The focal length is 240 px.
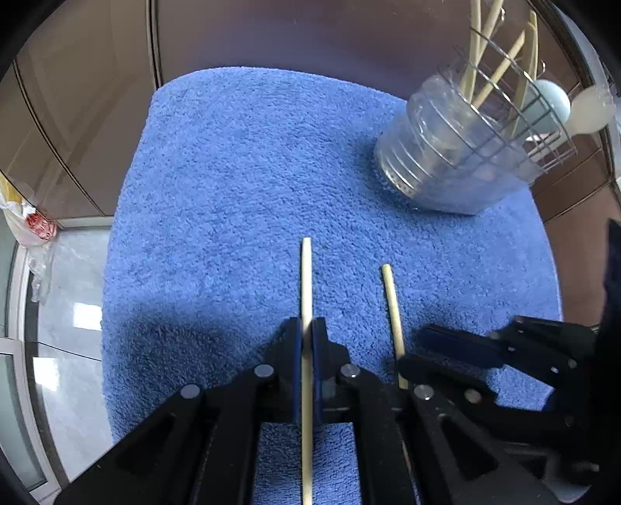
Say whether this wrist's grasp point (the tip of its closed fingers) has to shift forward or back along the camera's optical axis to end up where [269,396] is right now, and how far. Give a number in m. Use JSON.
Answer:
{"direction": "back", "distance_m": 0.060}

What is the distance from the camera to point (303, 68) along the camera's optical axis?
0.671 feet

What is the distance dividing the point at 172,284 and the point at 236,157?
0.092 meters

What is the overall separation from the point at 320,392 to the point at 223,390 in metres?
0.034

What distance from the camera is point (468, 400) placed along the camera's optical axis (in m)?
0.069

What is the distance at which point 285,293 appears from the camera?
0.128 metres

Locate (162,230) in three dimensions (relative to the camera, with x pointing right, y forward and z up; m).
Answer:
(-0.084, 0.120, 0.018)

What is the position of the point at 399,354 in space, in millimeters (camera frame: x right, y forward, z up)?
(56, 129, -56)

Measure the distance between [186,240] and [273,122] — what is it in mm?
115

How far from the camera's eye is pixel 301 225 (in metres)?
0.143

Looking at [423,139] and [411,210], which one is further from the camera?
[411,210]

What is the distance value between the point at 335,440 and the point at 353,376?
0.070m

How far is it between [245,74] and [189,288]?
0.699 ft

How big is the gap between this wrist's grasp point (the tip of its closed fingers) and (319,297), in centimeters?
1.6

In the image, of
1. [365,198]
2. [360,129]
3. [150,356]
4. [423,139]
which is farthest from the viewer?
[360,129]

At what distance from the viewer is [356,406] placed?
0.064 m

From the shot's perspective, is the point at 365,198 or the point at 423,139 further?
the point at 365,198

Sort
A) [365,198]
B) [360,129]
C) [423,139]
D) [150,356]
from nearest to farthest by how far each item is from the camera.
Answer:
[150,356]
[423,139]
[365,198]
[360,129]

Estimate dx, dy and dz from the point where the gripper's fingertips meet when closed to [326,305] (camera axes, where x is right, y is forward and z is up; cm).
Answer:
(1.1, 0.1, 1.0)

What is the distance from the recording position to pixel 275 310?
124 mm

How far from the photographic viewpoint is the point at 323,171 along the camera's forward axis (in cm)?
16.1

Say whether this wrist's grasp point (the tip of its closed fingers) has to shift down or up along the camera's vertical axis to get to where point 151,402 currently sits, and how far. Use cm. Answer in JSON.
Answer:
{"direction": "down", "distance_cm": 4.0}

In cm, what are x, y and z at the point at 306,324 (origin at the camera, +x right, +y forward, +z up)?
(-0.1, 12.3, -3.3)

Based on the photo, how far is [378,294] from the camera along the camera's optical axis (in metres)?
0.142

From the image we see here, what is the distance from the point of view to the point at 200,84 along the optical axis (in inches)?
6.40

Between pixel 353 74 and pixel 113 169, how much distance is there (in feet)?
1.376

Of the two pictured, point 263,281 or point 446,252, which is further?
point 446,252
